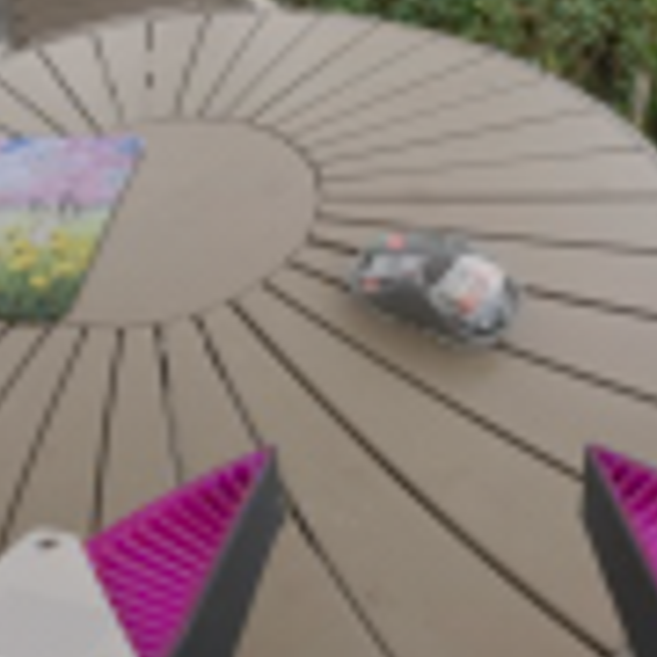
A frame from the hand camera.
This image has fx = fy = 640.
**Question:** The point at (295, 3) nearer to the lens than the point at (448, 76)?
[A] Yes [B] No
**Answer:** B

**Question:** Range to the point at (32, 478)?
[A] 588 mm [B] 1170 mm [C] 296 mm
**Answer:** C

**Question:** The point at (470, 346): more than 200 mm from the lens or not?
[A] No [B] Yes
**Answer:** B

